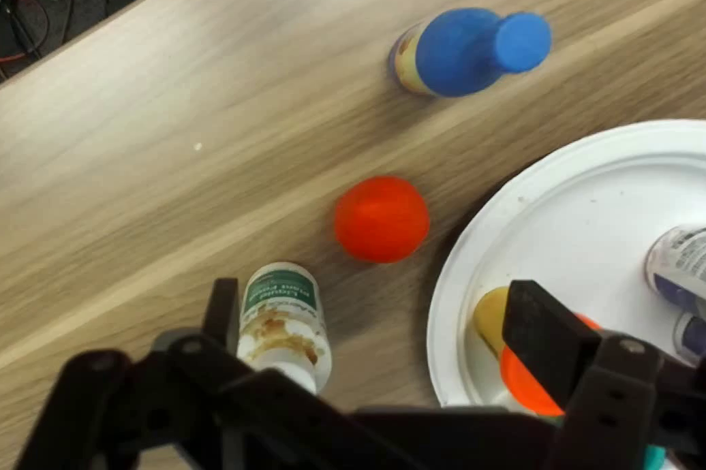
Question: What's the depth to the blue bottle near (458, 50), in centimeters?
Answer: Around 17.0 centimeters.

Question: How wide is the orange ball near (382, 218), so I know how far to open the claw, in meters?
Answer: Close to 0.044 meters.

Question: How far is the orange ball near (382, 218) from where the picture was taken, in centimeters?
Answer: Looks like 22.4 centimeters.

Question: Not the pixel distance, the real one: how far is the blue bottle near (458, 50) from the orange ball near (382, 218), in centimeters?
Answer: roughly 7.9 centimeters

